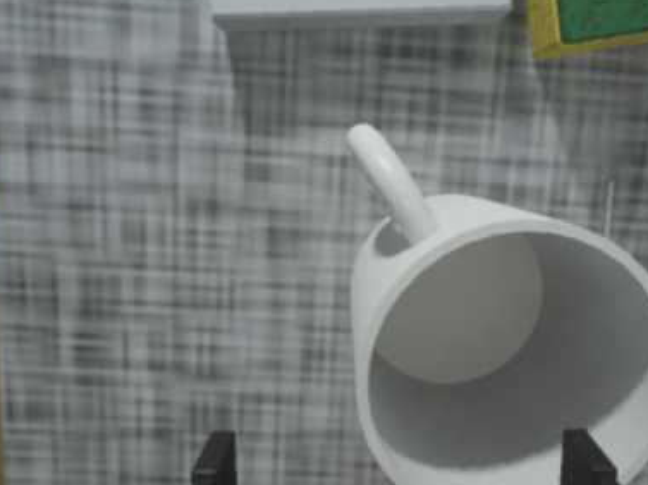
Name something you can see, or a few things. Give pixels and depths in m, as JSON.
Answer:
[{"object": "mug", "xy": [499, 344], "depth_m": 0.247}]

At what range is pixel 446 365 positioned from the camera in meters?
0.249

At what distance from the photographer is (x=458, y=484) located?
168 mm

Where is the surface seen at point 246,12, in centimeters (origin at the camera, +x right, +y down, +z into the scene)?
(-2.7, -8.2, 21.2)

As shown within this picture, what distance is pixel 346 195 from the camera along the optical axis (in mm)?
244

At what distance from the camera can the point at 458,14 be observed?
0.707 ft

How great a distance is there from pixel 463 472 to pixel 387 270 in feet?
0.231

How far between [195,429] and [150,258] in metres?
0.079

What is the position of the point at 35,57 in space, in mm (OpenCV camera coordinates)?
(-113, -72, 240)

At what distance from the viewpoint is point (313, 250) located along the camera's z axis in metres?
0.247

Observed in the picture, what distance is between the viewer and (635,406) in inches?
6.25

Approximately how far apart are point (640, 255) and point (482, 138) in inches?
3.44

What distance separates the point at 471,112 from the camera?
23.7cm

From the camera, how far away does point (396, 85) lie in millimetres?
237
